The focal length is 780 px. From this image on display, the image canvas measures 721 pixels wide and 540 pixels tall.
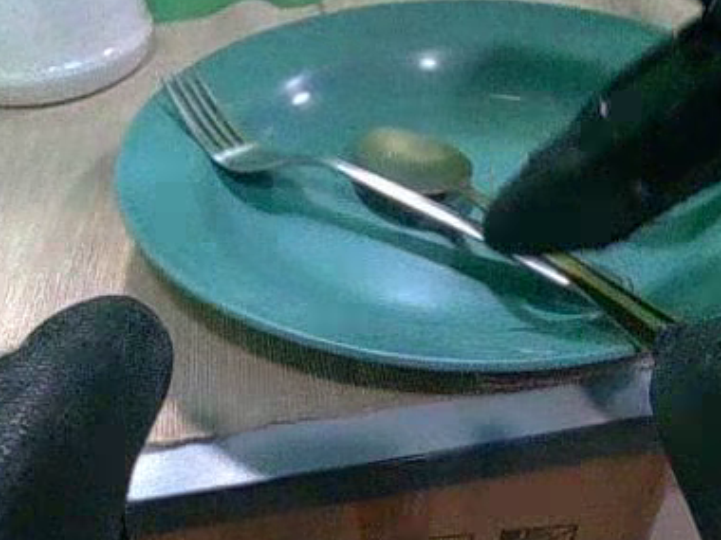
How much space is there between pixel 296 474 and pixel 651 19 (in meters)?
0.319

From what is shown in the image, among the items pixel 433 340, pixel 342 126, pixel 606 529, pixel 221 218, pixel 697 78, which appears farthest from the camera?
pixel 606 529

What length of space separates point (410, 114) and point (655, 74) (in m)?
0.140

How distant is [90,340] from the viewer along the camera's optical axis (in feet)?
0.277

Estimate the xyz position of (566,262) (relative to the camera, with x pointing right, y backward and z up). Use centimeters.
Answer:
(6.0, -22.9, 0.2)

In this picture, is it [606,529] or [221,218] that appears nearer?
[221,218]

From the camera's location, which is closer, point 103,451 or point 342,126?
point 103,451

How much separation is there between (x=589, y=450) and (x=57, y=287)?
0.568 feet

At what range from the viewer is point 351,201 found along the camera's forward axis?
28.2 centimetres

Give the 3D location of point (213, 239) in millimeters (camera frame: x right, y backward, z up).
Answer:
(-47, -244, 9)

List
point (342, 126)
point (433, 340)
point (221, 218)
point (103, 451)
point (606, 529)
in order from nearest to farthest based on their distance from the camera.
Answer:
point (103, 451) → point (433, 340) → point (221, 218) → point (342, 126) → point (606, 529)

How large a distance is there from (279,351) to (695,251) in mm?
133

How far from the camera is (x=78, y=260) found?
26.5 cm

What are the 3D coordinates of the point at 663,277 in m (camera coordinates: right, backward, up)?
(0.092, -0.237, -0.003)

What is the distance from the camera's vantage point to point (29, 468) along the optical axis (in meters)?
0.066

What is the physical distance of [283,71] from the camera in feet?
1.057

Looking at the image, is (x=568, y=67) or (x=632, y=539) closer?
(x=568, y=67)

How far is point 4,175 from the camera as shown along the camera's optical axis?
1.038 feet

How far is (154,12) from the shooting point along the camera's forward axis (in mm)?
449

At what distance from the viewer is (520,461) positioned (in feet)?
0.657

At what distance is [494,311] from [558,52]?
141mm

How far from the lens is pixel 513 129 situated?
0.307 metres

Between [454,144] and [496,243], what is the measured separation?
0.271 feet
